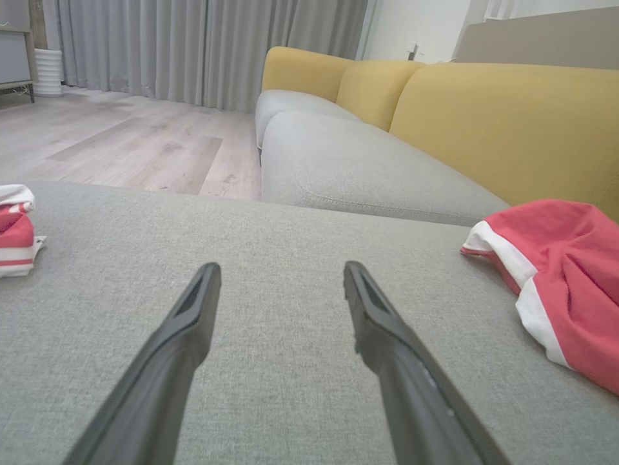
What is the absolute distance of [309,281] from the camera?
0.866ft

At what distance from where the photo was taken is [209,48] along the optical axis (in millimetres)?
3147

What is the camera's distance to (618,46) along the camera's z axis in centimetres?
94.4

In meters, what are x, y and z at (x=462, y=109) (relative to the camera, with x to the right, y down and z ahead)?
(0.508, -0.409, 1.107)

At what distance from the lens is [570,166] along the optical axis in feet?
2.334

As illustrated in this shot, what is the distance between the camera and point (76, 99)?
2.534 m

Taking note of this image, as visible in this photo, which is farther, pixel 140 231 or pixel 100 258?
pixel 140 231

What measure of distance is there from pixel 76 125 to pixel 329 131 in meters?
1.748

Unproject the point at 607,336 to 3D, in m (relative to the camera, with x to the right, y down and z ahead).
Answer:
(0.218, 0.076, 0.236)

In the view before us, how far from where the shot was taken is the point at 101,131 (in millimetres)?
1845

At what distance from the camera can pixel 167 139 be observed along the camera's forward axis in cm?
194.7

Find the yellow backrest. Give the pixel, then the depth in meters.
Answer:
[545, 116], 0.795 meters

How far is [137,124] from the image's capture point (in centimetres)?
212.1

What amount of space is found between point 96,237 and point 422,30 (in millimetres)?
2388

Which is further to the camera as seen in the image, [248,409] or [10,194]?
[10,194]

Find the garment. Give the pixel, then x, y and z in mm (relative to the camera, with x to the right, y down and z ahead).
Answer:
(590,290), at (218, 45, 255)

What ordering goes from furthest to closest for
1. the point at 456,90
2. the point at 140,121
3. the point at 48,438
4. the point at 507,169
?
the point at 140,121 > the point at 456,90 > the point at 507,169 > the point at 48,438

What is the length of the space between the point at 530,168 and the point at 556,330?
701 mm

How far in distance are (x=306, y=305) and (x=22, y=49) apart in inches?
115.60
